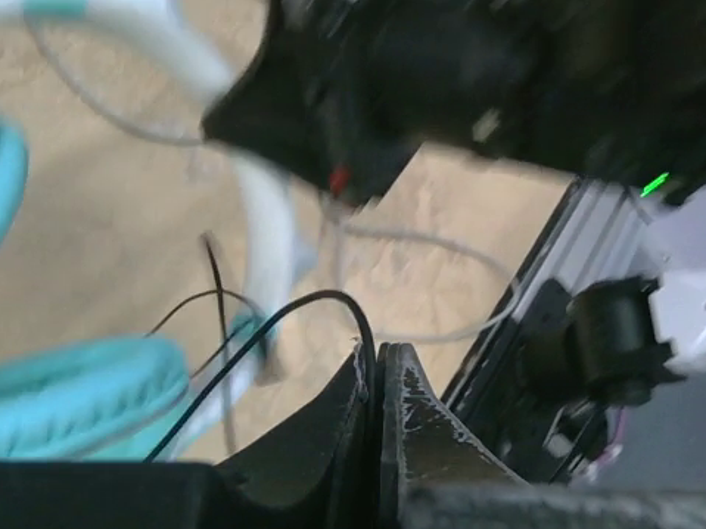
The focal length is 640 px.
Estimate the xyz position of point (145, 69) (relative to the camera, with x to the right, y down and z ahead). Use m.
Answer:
(-0.146, -0.138, 0.464)

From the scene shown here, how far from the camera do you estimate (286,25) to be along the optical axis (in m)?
0.21

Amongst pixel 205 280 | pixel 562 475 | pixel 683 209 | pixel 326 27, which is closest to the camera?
pixel 326 27

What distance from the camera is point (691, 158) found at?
17.8cm

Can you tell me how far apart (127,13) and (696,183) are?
0.21m

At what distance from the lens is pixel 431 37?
196 mm

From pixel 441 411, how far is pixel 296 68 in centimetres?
15.7

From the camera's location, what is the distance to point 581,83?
164 millimetres

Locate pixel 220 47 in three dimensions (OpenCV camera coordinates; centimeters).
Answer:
(-10.2, -16.9, 50.4)

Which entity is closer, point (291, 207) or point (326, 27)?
point (326, 27)

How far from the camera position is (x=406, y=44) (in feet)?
0.65

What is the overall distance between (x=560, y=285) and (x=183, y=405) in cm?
44.9

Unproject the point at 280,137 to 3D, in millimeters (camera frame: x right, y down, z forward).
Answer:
(-29, -53, 269)

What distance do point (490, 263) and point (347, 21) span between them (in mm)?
412

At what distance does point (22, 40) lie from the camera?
0.43 metres

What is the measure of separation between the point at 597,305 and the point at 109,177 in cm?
34.2

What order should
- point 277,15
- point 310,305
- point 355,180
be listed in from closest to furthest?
point 277,15, point 355,180, point 310,305

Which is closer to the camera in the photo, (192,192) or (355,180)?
(355,180)

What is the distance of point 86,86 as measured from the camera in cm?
43.7

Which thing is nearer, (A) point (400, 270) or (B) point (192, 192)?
(B) point (192, 192)

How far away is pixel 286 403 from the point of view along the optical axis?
1.419ft

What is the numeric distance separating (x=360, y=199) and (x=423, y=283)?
0.29 m

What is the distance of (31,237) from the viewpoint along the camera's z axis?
1.276 ft
